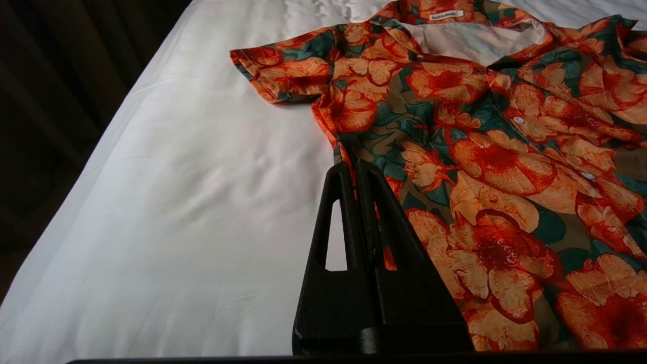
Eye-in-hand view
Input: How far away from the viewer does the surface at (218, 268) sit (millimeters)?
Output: 279 mm
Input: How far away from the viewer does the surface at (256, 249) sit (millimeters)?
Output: 291 mm
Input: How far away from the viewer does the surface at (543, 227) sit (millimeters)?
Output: 313 mm
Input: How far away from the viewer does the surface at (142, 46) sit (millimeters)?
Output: 1561 mm
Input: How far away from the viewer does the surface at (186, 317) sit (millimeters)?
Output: 253 mm
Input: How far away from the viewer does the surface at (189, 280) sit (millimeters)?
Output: 271 mm
